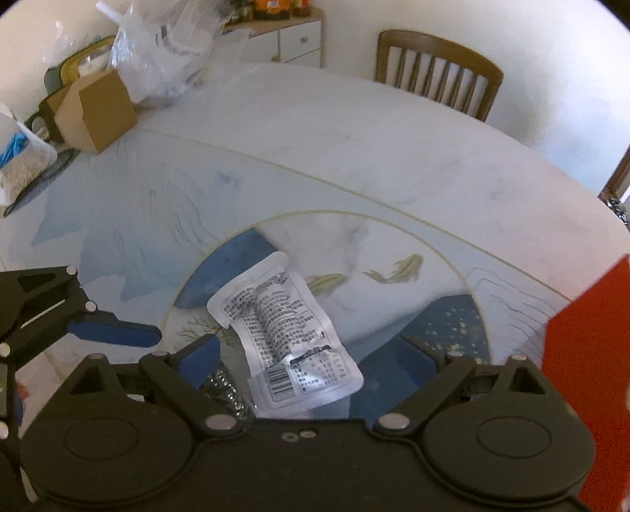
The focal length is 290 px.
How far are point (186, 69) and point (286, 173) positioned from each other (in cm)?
32.2

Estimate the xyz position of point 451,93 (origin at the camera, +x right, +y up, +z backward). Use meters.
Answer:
(0.482, 0.613, -0.795)

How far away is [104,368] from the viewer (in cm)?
6.6

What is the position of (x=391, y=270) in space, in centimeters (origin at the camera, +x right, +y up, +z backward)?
(6.0, 0.0, -21.4)

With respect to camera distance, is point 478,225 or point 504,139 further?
point 504,139

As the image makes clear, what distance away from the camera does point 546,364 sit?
163 millimetres

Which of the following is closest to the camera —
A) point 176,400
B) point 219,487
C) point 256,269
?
point 219,487

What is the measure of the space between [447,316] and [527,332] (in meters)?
0.08

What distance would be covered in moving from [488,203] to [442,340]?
170 millimetres

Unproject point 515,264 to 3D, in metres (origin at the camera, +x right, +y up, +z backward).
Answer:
(0.185, 0.006, -0.220)

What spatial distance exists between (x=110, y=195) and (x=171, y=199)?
88 millimetres

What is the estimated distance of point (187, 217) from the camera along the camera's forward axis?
0.784 ft

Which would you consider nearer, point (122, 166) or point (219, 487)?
point (219, 487)

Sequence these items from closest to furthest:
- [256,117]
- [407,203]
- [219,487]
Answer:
[219,487] → [407,203] → [256,117]

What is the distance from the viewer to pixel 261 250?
22.1 cm

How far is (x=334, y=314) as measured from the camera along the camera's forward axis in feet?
0.64

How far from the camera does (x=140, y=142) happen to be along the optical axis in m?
0.31

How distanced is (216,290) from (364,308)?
0.341ft

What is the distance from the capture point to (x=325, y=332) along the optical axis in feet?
0.58

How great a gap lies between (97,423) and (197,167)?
280 millimetres

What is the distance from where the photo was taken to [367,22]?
0.73 meters

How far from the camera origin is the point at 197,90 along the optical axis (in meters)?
0.38

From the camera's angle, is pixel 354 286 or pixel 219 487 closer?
pixel 219 487
